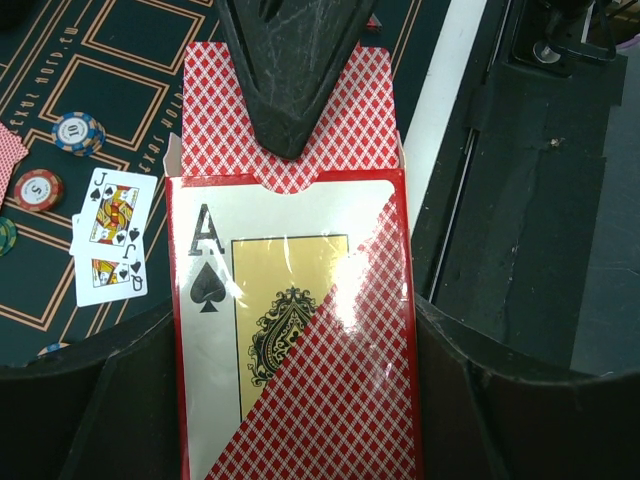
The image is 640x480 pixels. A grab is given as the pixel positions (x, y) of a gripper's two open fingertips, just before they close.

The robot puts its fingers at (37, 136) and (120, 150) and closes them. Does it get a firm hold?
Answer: Yes

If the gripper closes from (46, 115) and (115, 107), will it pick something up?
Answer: No

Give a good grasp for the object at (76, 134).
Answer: [[57, 159], [106, 115]]

